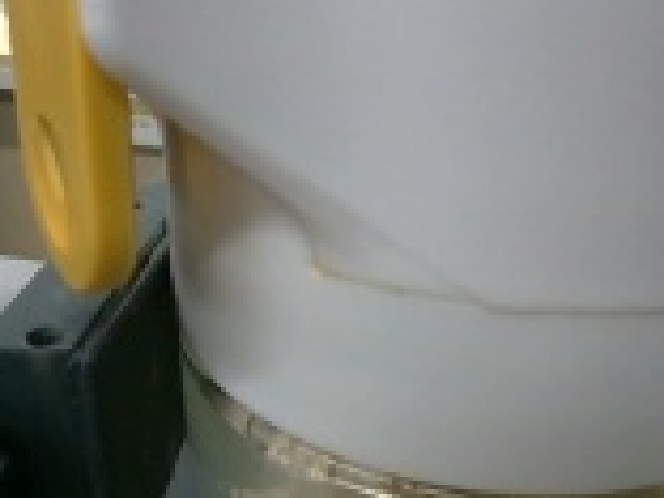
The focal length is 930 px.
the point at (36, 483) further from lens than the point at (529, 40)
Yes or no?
Yes.

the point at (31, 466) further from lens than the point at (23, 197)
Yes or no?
No.

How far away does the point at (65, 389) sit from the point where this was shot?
7.0 cm.

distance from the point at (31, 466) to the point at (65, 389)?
0.8 cm.

